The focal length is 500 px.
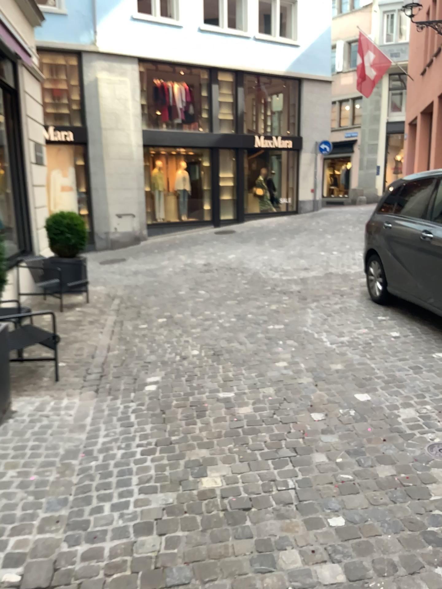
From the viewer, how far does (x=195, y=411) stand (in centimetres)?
336

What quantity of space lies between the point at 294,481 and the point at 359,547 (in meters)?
0.51

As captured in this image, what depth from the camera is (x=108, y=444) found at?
2.98m

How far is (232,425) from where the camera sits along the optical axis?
10.2ft

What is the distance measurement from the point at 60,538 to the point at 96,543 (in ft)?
0.58

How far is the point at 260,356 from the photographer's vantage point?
4363mm

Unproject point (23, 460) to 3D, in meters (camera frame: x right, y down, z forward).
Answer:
(-1.13, 0.99, 2.85)

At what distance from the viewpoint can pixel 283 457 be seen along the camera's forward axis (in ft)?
8.79

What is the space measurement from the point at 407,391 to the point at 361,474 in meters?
1.13

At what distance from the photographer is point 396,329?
15.8 ft

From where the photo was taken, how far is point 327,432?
2924 mm

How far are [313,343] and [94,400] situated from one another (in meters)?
2.04

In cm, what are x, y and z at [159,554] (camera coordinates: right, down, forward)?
(-25, 109, 204)

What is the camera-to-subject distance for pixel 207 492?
2.42 meters

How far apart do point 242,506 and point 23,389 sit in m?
2.35

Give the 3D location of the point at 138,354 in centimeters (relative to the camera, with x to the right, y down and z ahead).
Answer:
(-77, 62, 466)

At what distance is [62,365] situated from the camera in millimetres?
4488
